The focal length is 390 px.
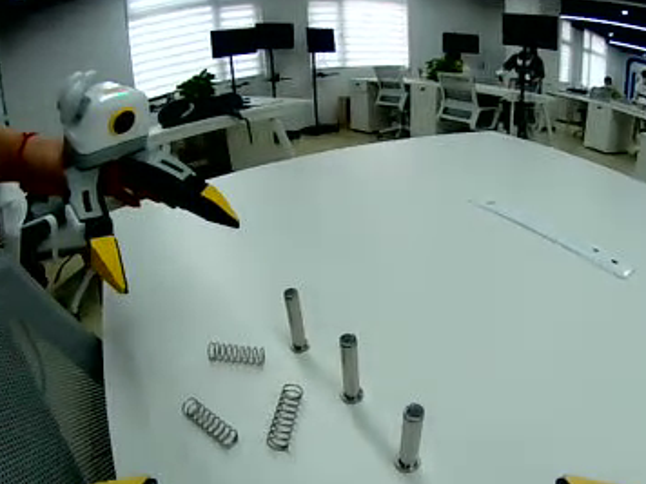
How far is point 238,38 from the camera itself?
3.96 m

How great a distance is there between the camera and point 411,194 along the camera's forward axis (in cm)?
65.7

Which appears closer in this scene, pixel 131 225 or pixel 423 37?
pixel 131 225

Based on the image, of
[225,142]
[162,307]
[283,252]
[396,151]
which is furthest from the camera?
[225,142]

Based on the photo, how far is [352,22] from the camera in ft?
15.41

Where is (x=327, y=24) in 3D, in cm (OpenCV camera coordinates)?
(-0.4, -296.4, 457.6)

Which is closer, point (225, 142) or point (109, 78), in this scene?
point (225, 142)

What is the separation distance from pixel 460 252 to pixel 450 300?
0.11 m

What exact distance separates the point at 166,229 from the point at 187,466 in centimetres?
47.1

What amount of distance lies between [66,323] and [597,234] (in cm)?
73.2

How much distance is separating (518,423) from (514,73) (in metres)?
4.76

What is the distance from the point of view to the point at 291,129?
4927mm

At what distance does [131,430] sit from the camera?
0.26 m

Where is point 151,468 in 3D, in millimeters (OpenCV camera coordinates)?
(-130, 157, 222)

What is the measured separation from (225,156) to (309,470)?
319.6 cm

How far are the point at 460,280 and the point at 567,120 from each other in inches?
268.32

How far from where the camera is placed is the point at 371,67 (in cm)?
505.5

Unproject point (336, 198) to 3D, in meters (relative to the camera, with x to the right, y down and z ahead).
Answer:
(0.023, -0.076, 0.661)

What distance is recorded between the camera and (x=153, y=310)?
406mm

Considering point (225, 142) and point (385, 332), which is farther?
point (225, 142)

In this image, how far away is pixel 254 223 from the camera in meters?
0.59

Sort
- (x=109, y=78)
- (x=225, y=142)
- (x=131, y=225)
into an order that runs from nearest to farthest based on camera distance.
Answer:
(x=131, y=225), (x=225, y=142), (x=109, y=78)

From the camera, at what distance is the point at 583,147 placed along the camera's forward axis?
4372 millimetres
